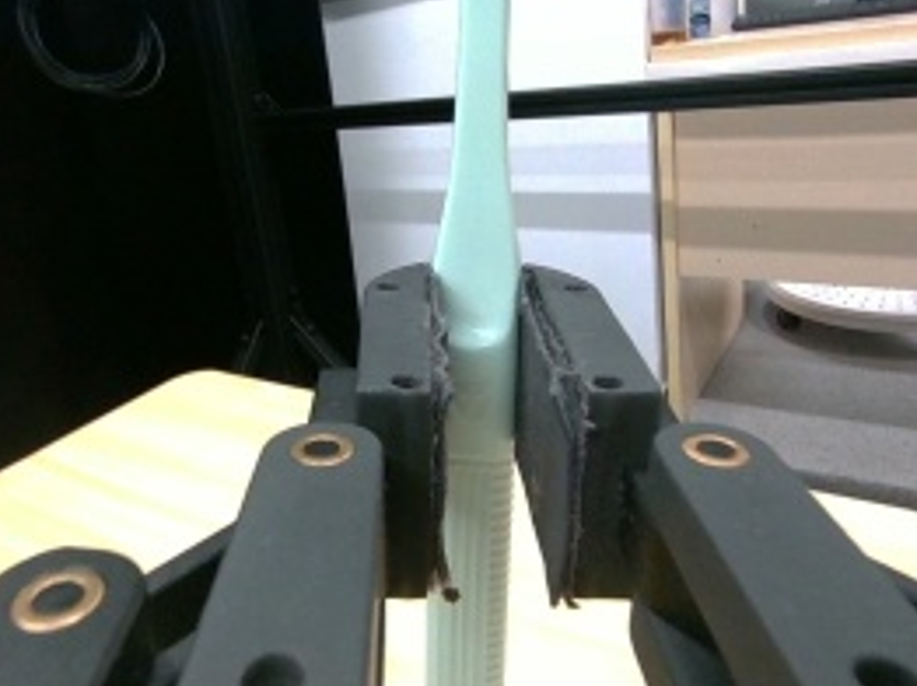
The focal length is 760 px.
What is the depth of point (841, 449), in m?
1.335
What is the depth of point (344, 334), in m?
1.615
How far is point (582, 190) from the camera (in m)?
1.403
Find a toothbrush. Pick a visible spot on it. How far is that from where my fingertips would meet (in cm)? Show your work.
Where the fingertips would meet: at (472, 327), depth ≈ 11.2 cm
Toothbrush: at (477, 264), depth ≈ 10.2 cm
Forward = object depth - fingertip depth = 10.2 - 11.2 = -1.0 cm
Right of the fingertips ≈ 0.0 cm
Down from the fingertips ≈ -0.9 cm
Total distance = sqrt(forward^2 + right^2 + down^2) = sqrt((-1.0)^2 + 0.0^2 + (-0.9)^2) = 1.3 cm
